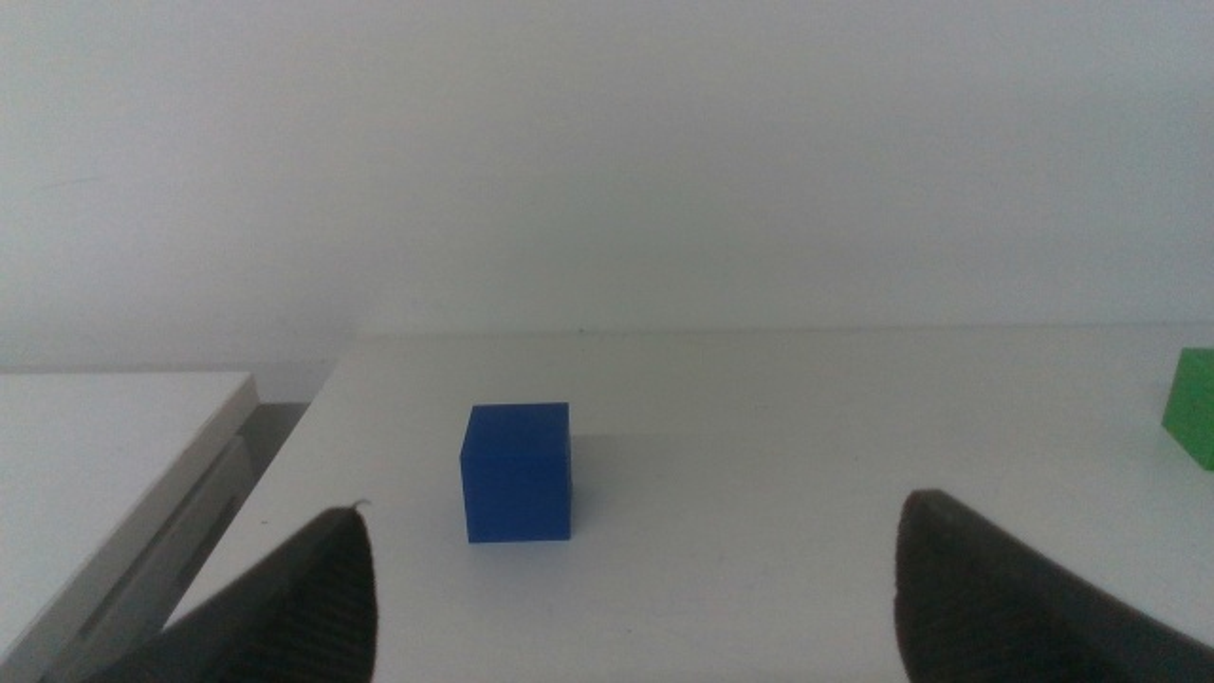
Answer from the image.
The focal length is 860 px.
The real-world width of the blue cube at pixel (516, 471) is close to 52 millimeters.
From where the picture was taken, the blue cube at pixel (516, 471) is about 406 millimeters away.
